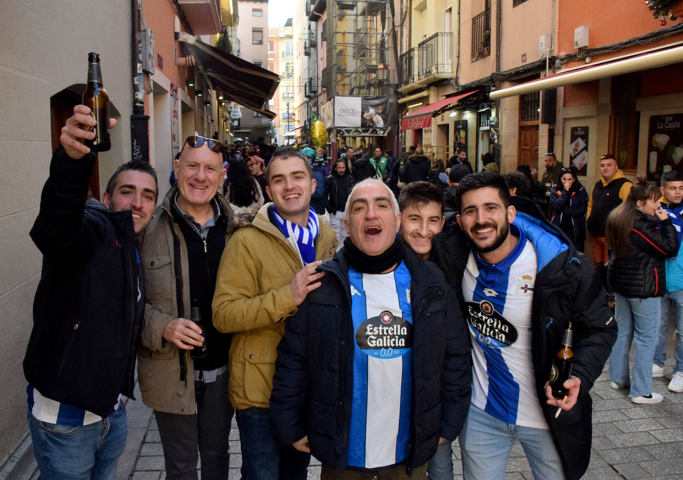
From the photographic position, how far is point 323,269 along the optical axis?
2383 millimetres

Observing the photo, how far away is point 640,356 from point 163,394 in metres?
3.98

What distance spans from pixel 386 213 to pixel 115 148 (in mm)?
5140

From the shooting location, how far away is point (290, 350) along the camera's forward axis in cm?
244

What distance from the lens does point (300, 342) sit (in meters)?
2.43

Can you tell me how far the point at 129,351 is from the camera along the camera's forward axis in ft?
8.00

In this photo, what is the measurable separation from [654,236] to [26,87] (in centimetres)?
494

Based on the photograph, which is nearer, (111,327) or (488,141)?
(111,327)

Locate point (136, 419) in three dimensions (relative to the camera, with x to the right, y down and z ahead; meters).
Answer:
(-1.63, 1.43, 4.39)

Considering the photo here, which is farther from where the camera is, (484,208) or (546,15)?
(546,15)

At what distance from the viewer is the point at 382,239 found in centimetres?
242

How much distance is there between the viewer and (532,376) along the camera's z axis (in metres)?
2.65

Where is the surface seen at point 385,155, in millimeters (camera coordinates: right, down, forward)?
(1664, -3160, 20531)

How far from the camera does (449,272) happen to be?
283 centimetres

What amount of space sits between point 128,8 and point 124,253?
5.98m

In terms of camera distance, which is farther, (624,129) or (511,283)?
(624,129)

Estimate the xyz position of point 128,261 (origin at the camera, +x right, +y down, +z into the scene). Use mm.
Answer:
(-922, 94, 2371)

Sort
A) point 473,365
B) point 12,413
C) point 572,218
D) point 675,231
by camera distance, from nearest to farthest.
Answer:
point 473,365
point 12,413
point 675,231
point 572,218

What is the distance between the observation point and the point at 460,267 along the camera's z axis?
2.83 metres

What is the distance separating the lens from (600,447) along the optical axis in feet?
13.2

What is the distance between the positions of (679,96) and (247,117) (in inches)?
1925

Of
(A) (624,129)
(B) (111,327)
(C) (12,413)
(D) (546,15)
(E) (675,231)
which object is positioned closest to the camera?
(B) (111,327)

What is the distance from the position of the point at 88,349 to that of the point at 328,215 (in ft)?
40.4
